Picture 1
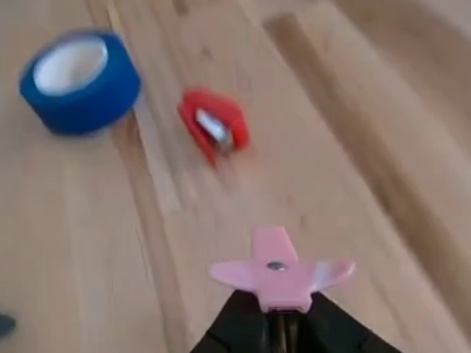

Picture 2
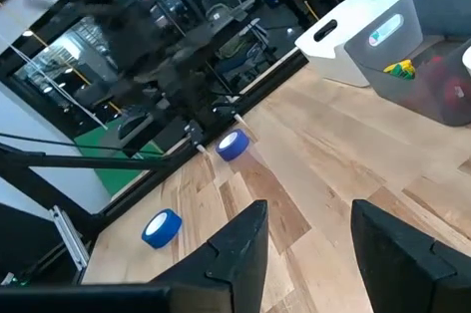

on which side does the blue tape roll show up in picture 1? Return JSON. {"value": "left"}
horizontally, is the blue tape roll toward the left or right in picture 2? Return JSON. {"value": "left"}
